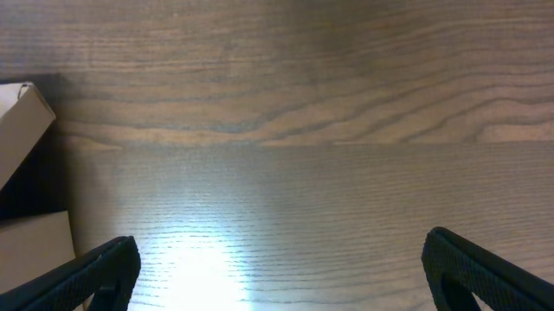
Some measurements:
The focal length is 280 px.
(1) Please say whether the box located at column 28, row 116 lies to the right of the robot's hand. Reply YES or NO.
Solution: NO.
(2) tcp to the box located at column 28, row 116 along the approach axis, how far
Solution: That'd be 16.0 cm.
